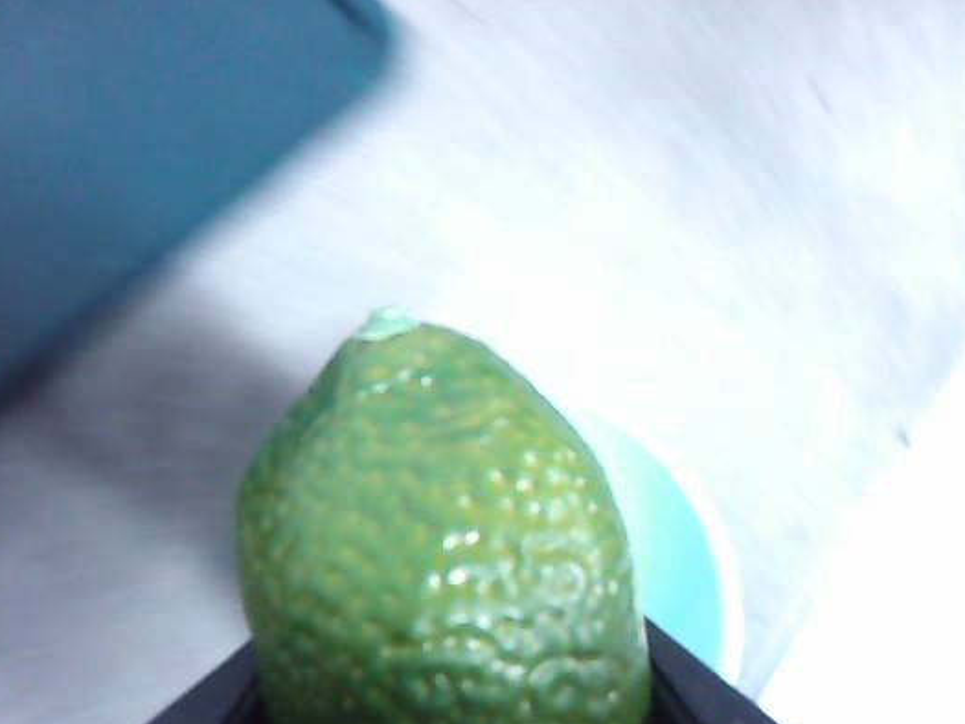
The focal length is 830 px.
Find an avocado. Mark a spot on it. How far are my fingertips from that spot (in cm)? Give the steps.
Where the fingertips would meet: at (470, 638), depth ≈ 12.3 cm
Avocado: at (447, 623), depth ≈ 7.8 cm
Forward = object depth − fingertip depth = 7.8 − 12.3 = -4.5 cm
Right of the fingertips ≈ -0.3 cm
Down from the fingertips ≈ -1.2 cm
Distance = √(forward² + right² + down²) = √((-4.5)² + (-0.3)² + (-1.2)²) = 4.7 cm
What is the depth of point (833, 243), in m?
0.355
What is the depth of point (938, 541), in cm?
32.9
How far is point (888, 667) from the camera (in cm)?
30.8
